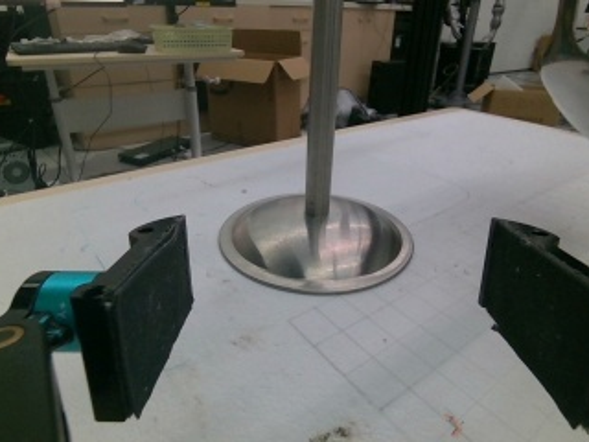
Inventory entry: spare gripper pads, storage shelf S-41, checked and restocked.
### 760 cm: is the surface at column 378, row 59 farther than that from the camera? Write 1 for yes and 0 for no.
0

### what is distance of the surface at column 409, row 339 to the camera
Measure in centimetres. Leave out the unit.
22

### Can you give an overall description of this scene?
A robot gripper's two dark jaws reach over a pale tabletop with a shiny metal dish-like object and a metal shaft rising above it. Behind the table is a cluttered room with cardboard boxes, another table and cables on the floor.

### Answer this for the image: the surface at column 19, row 54 closer to the camera than the point at column 317, row 232? Write 1 for yes and 0 for no.
0

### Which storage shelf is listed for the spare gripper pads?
The spare gripper pads are listed on shelf S-41.

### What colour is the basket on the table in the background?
Pale yellow-green

### How far is the point at column 317, row 232 away from the surface at column 297, row 280? Measure in centimetres. Leave out the unit.
6

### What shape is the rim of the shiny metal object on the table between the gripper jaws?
Its rim is round.

